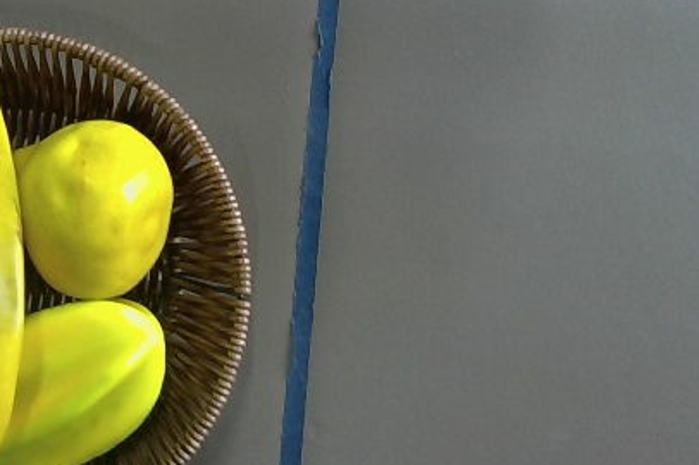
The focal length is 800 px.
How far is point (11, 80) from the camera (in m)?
0.383
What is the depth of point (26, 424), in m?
0.328
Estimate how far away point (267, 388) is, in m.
0.389
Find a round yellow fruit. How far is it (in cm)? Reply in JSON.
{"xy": [93, 179], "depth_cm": 32.1}
